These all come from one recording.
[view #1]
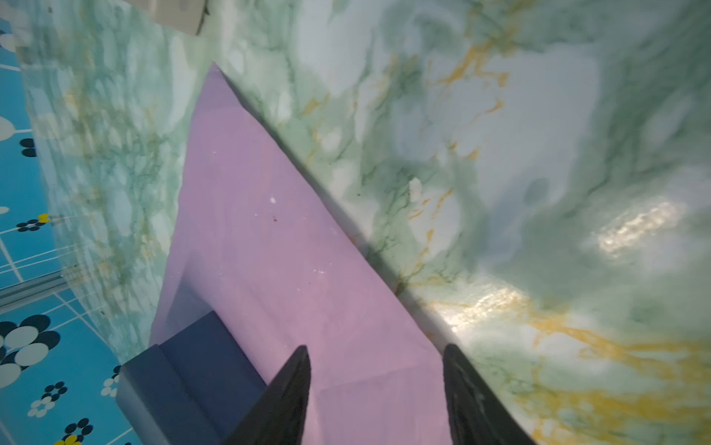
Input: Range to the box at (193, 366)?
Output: 22.5 centimetres
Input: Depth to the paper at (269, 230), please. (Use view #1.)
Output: 17.9 centimetres
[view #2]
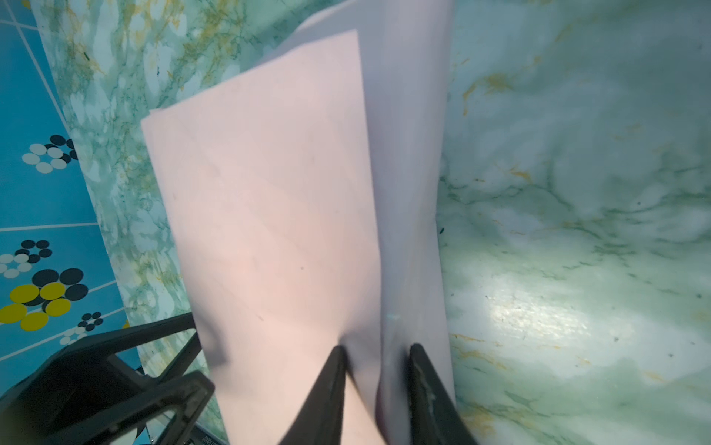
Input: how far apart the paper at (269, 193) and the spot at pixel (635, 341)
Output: 16.7 centimetres
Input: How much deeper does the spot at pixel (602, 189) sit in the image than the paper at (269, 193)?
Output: 2.2 centimetres
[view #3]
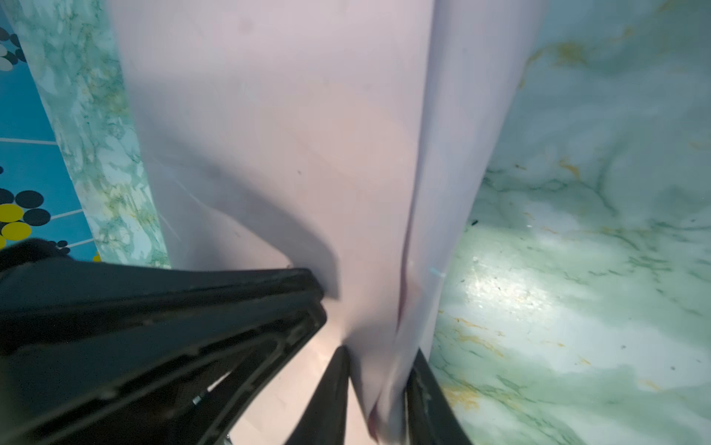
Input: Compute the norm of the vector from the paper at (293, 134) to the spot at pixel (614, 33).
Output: 11.8 centimetres
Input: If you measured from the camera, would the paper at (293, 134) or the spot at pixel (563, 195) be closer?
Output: the paper at (293, 134)
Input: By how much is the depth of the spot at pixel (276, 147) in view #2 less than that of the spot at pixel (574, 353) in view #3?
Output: 4.8 centimetres
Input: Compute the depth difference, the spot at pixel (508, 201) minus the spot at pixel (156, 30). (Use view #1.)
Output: -7.2 centimetres
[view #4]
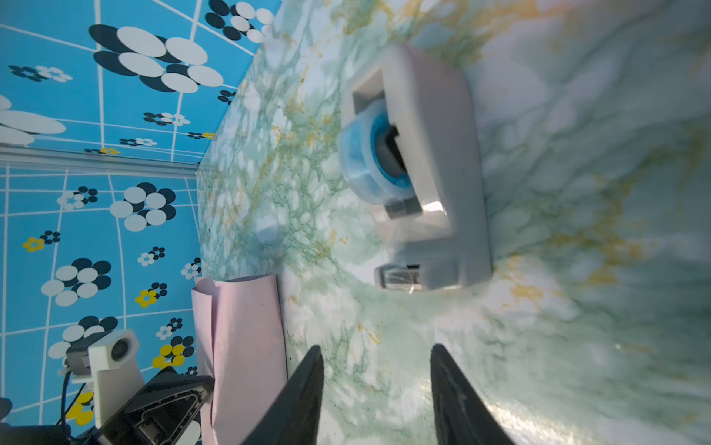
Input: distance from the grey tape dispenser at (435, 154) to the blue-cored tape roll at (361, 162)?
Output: 3.2 centimetres
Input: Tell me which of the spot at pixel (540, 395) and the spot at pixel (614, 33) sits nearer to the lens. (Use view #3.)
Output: the spot at pixel (614, 33)
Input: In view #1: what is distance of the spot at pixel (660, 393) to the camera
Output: 9.6 centimetres
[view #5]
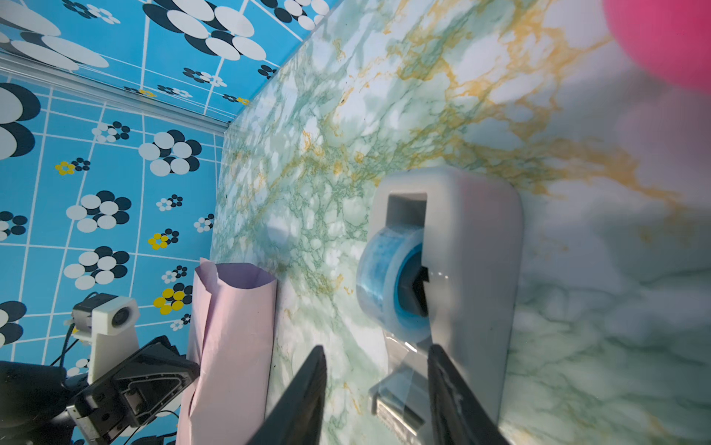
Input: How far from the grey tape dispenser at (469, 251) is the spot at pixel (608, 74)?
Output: 8.7 centimetres
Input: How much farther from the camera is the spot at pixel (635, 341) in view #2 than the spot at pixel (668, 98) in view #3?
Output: 2.4 centimetres
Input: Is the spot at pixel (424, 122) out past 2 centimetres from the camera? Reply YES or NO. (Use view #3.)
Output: YES
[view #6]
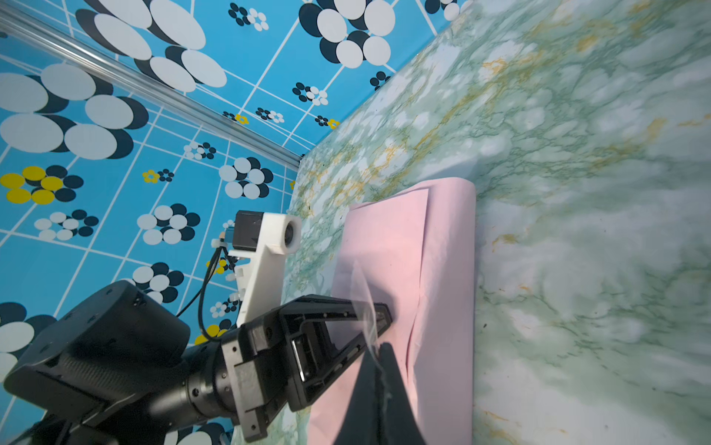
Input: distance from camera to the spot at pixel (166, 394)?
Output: 18.5 centimetres
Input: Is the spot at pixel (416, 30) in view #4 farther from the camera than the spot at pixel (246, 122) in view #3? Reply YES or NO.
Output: YES
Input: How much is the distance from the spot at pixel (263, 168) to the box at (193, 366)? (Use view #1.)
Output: 19.3 centimetres
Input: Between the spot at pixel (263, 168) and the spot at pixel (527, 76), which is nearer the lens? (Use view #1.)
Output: the spot at pixel (527, 76)
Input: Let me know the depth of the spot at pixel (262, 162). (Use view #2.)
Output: 8.2 centimetres
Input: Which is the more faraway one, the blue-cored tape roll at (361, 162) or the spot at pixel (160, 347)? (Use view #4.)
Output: the spot at pixel (160, 347)
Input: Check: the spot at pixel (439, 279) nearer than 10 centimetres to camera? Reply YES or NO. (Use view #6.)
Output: NO
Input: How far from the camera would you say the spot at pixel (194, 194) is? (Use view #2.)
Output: 10.6 centimetres
